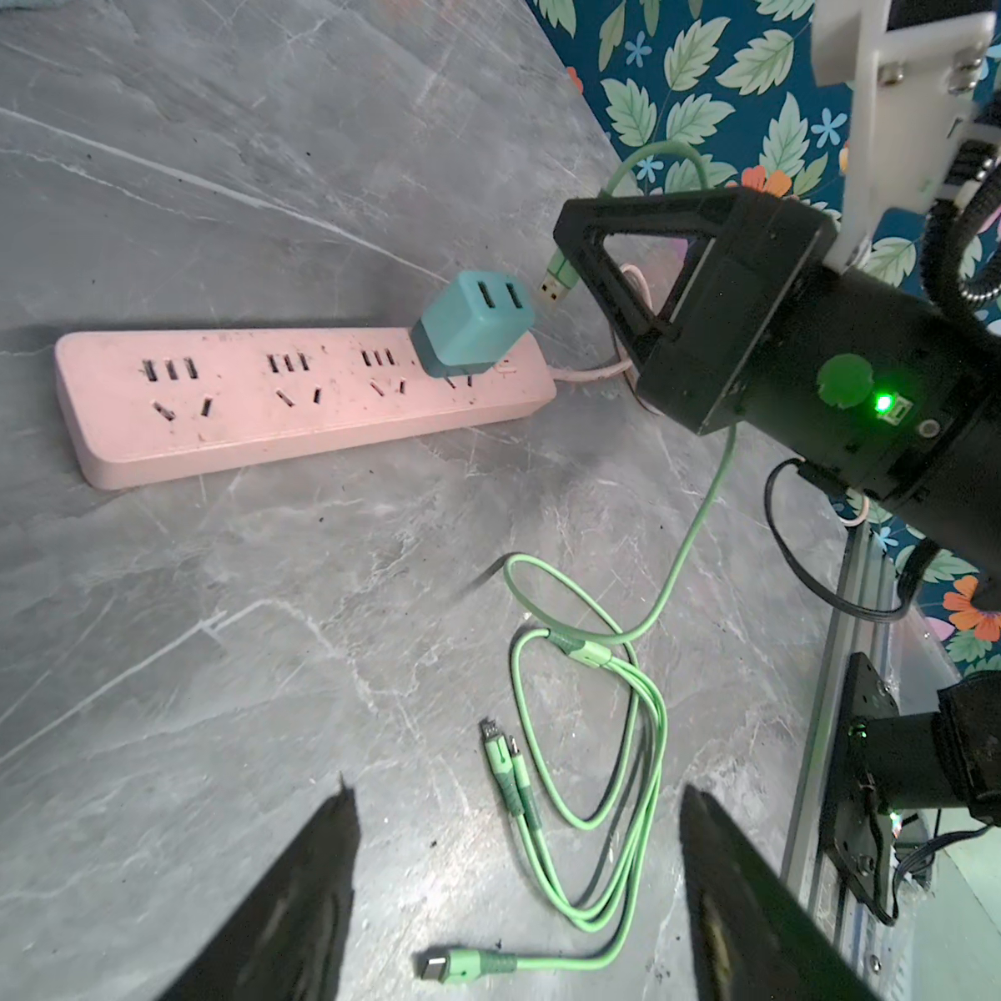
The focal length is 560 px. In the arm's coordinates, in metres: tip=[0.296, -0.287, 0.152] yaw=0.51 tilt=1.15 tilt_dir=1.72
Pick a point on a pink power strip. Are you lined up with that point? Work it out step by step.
Pink power strip: pixel (175, 401)
Spot straight below the gripper: (276, 848)
Offset right in the image ~ -0.072 m
Offset up in the image ~ 0.123 m
Image right, in the arm's axes = (cos(yaw), sin(yaw)) = (cos(0.51), sin(0.51)) = (0.873, 0.488)
Image up, in the arm's axes = (-sin(yaw), cos(yaw)) = (-0.488, 0.873)
Move = offset right * image right + offset up * image up = -0.072 * (0.873, 0.488) + 0.123 * (-0.488, 0.873) = (-0.123, 0.072) m
Target = tip + move = (0.296, -0.287) + (-0.123, 0.072) = (0.173, -0.215) m
Distance to move = sqrt((-0.123)**2 + 0.072**2) = 0.143 m
Lined up (within 0.02 m)? 0.143 >= 0.02, so no
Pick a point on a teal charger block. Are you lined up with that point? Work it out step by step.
Teal charger block: pixel (475, 321)
Spot straight below the gripper: (276, 848)
Offset right in the image ~ 0.018 m
Offset up in the image ~ 0.184 m
Image right, in the arm's axes = (cos(yaw), sin(yaw)) = (cos(0.51), sin(0.51)) = (0.873, 0.488)
Image up, in the arm's axes = (-sin(yaw), cos(yaw)) = (-0.488, 0.873)
Move = offset right * image right + offset up * image up = 0.018 * (0.873, 0.488) + 0.184 * (-0.488, 0.873) = (-0.074, 0.169) m
Target = tip + move = (0.296, -0.287) + (-0.074, 0.169) = (0.222, -0.118) m
Distance to move = sqrt((-0.074)**2 + 0.169**2) = 0.184 m
Lined up (within 0.02 m)? 0.184 >= 0.02, so no
